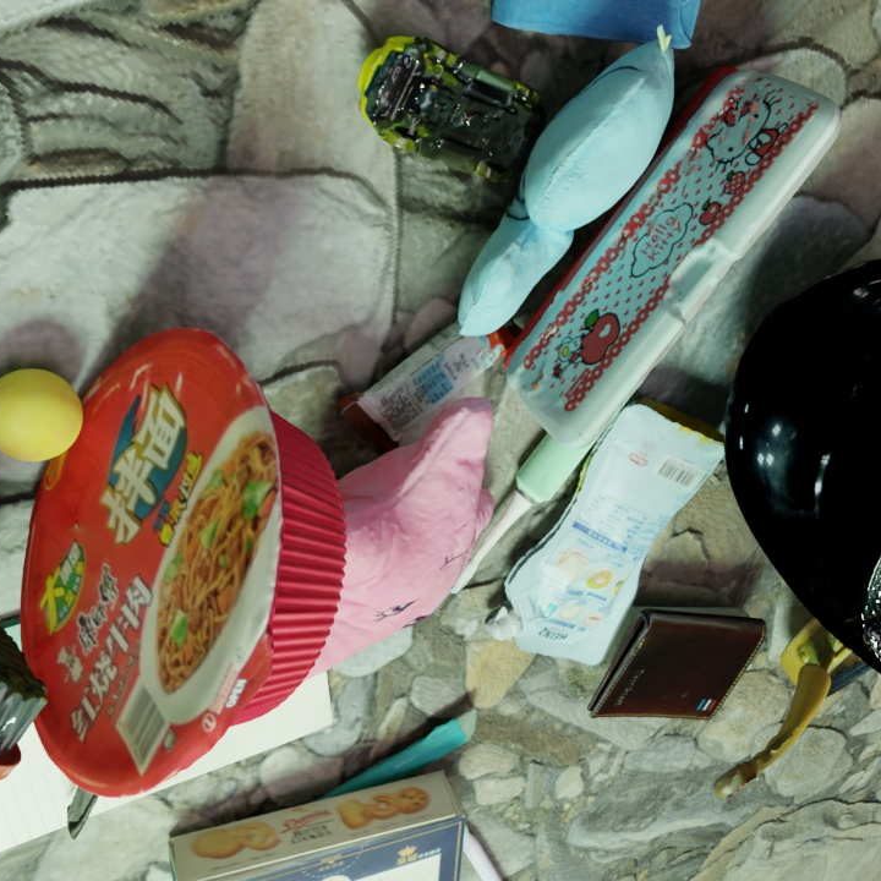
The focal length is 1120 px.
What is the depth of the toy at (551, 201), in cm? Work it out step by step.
Edge pixels: (673, 64), (461, 296)
Real size parallel to the image plane ≈ 15.1 cm
Apparent size = √((673 − 461)² + (296 − 64)²) = 314 px
Distance from the camera = focal length × real size ÷ apparent size = 1120 × 15.1 ÷ 314 = 53.9 cm
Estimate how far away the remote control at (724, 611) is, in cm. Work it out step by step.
Edge pixels: (605, 657), (746, 610)
Real size parallel to the image plane ≈ 11.1 cm
Apparent size = √((746 − 605)² + (657 − 610)²) = 149 px
Distance from the camera = focal length × real size ÷ apparent size = 1120 × 11.1 ÷ 149 = 83.4 cm
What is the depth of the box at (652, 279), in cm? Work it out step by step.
Edge pixels: (794, 83), (536, 419)
Real size parallel to the image plane ≈ 21.5 cm
Apparent size = √((794 − 536)² + (419 − 83)²) = 424 px
Distance from the camera = focal length × real size ÷ apparent size = 1120 × 21.5 ÷ 424 = 56.8 cm
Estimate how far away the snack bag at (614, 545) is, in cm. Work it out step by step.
Edge pixels: (673, 413), (533, 652)
Real size parallel to the image plane ≈ 18.0 cm
Apparent size = √((673 − 533)² + (652 − 413)²) = 277 px
Distance from the camera = focal length × real size ÷ apparent size = 1120 × 18.0 ÷ 277 = 72.8 cm
